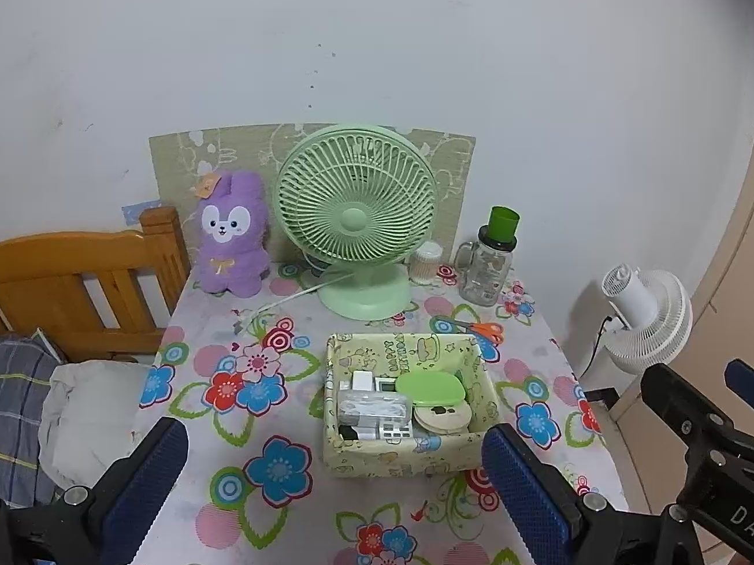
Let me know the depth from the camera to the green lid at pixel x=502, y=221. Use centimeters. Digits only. 52.0
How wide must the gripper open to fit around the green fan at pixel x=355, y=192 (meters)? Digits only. 0.211
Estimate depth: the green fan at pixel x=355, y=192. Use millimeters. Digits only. 399
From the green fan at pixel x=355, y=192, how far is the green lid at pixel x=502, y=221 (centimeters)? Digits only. 28.1
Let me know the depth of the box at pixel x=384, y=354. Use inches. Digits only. 17.9
